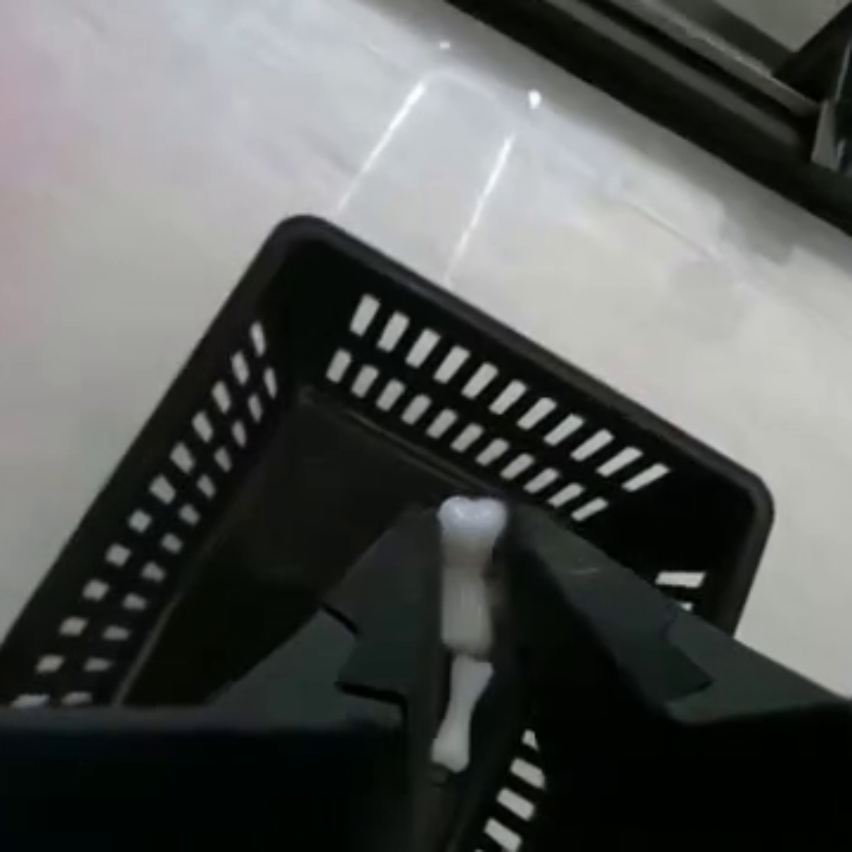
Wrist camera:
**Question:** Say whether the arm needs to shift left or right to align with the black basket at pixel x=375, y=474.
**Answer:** Left

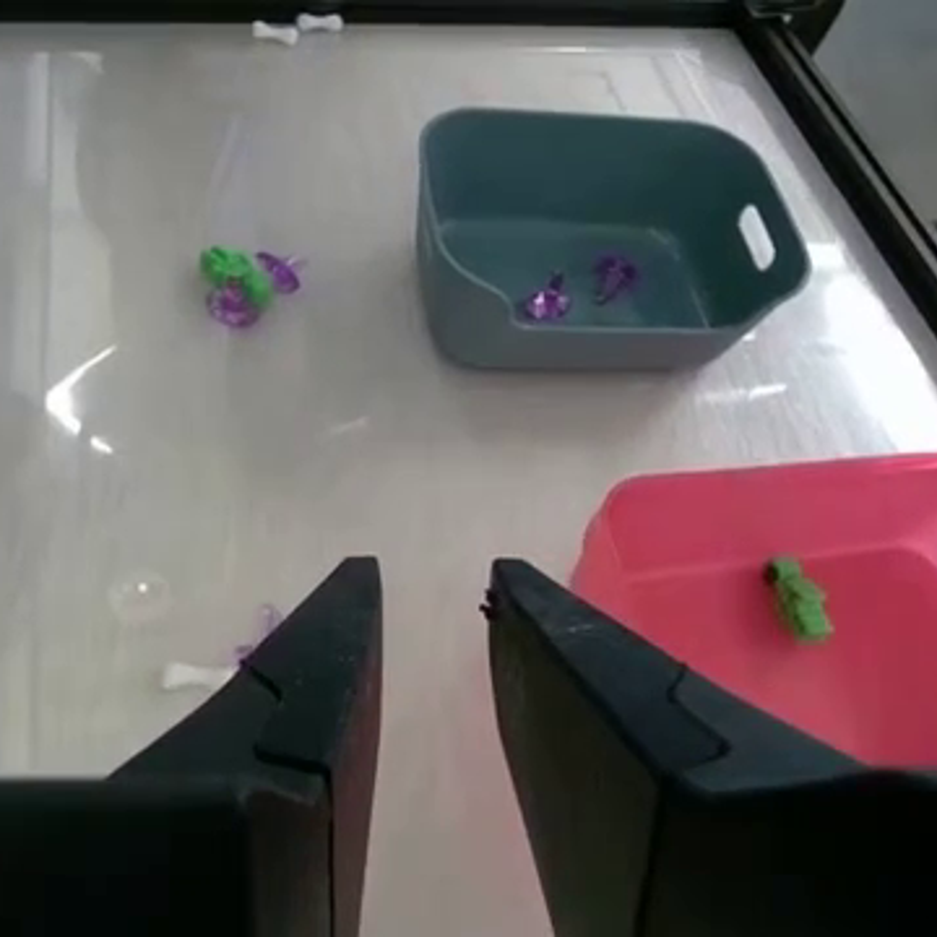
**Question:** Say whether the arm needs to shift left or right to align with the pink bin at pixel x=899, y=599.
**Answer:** Right

